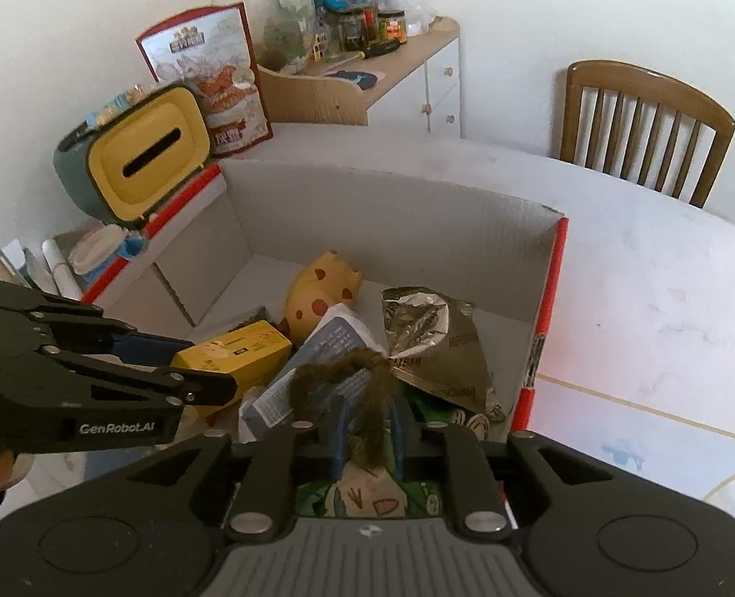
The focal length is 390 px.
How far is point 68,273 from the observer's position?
0.397 meters

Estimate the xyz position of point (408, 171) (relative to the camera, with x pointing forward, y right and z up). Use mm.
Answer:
(453, 48, 150)

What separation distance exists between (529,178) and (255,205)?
0.302m

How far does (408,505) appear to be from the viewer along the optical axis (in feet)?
0.561

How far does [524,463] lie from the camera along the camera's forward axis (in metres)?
0.073

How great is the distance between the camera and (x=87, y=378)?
11.9 centimetres

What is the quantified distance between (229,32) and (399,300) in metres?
0.438

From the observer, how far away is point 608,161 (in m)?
0.855

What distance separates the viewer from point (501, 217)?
236 mm

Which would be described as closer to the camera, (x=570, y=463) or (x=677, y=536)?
(x=677, y=536)

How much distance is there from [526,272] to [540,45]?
2.981ft

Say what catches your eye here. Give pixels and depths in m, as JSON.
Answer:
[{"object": "white tabletop", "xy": [666, 302], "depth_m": 0.287}, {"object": "carton", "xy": [240, 350], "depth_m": 0.231}]

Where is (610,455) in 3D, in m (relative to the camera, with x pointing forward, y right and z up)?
(0.217, 0.164, -0.104)

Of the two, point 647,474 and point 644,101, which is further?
point 644,101

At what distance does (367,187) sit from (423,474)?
21.9 cm

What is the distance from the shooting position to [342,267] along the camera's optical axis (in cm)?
29.7

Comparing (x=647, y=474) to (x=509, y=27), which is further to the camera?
(x=509, y=27)

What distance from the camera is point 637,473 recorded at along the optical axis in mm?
204
